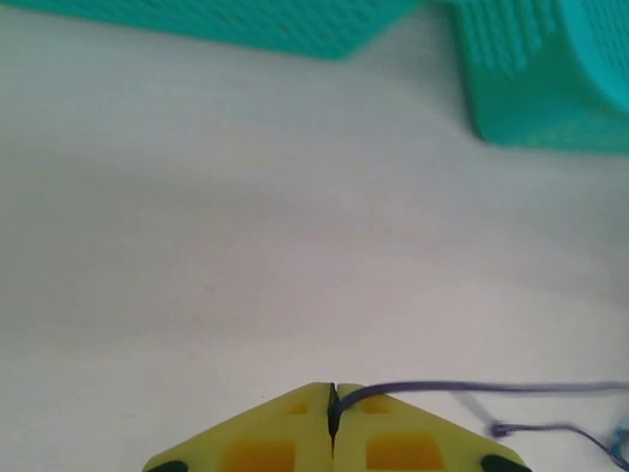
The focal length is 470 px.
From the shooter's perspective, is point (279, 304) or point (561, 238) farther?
point (561, 238)

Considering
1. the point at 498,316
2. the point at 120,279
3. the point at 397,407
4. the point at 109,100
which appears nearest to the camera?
the point at 397,407

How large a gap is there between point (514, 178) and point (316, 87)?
0.134 meters

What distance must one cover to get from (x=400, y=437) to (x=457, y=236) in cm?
21.0

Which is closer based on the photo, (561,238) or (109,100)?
(109,100)

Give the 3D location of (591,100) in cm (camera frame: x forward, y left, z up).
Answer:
(18.6, -11.2, 5.5)

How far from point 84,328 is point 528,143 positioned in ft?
0.831

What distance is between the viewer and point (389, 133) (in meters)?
0.274

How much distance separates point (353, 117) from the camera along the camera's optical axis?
27.1 centimetres

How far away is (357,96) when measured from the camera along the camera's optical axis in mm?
275

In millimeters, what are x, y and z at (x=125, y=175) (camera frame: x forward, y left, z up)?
(229, 91, 29)

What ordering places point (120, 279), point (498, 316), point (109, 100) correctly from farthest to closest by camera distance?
point (498, 316)
point (109, 100)
point (120, 279)

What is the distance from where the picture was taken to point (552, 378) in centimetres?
25.8

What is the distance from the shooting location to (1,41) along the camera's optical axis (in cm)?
23.2

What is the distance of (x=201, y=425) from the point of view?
0.208 metres

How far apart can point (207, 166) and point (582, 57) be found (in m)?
0.173

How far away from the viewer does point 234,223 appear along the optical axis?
0.236 m

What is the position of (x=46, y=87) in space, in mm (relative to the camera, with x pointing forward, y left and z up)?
(231, 131, 73)

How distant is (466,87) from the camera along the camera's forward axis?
0.299m

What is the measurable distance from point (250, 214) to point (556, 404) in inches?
7.68

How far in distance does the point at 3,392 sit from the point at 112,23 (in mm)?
183

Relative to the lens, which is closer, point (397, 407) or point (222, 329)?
point (397, 407)

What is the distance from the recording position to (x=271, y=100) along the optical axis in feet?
0.855
